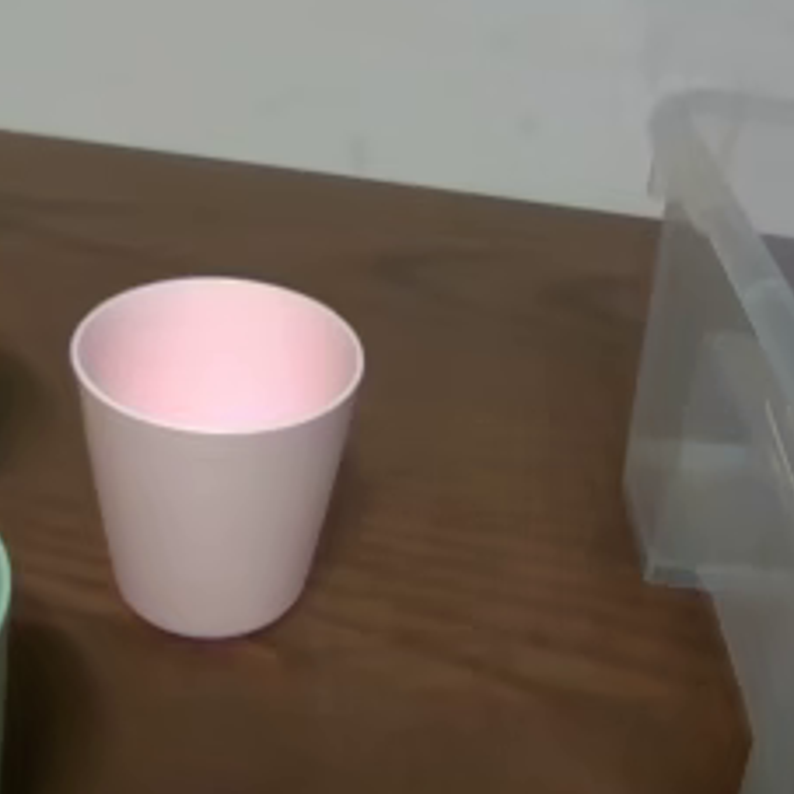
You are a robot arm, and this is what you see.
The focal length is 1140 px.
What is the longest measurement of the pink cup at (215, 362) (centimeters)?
10.3 centimetres
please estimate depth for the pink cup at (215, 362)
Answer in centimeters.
34.2 centimetres
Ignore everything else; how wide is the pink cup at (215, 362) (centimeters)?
6.7 centimetres
